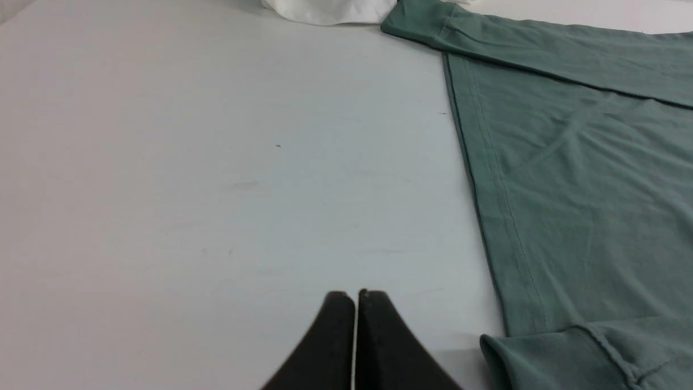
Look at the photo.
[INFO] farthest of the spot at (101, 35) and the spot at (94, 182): spot at (101, 35)
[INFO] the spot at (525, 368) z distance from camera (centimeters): 23.5
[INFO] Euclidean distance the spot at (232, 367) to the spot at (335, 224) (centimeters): 10.8
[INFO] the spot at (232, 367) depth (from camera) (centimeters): 23.6
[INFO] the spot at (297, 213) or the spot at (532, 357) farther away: spot at (297, 213)
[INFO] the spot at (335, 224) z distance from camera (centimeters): 31.3
